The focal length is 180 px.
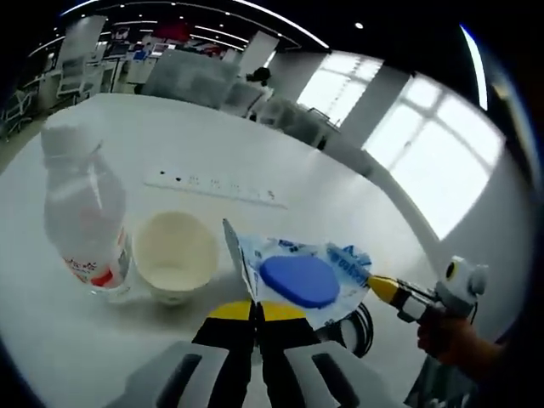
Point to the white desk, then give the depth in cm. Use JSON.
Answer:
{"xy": [246, 153], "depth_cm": 49.6}

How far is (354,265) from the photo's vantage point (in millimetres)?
215

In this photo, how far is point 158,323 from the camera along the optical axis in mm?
140

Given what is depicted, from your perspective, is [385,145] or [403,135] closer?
[403,135]

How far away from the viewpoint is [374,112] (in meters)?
2.15

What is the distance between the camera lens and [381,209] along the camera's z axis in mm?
803

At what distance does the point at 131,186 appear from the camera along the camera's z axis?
0.24 m

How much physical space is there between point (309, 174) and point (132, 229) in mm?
552

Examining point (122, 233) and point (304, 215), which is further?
point (304, 215)

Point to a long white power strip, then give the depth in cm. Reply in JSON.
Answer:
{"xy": [212, 185], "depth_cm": 33.1}

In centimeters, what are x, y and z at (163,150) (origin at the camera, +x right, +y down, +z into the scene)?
(-22.3, -14.8, 34.0)

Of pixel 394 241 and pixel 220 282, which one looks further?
pixel 394 241

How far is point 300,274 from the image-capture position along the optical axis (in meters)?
0.17

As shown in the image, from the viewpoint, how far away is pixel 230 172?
1.272 ft

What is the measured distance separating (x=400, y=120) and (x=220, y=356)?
303.6cm

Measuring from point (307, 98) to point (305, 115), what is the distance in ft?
9.31

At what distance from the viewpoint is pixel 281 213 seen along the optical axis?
1.204ft

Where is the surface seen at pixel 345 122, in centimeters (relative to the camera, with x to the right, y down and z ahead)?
(146.9, -167.3, 267.8)

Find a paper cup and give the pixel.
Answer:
(175, 265)

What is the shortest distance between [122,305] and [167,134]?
1.361ft

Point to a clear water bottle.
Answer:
(85, 228)
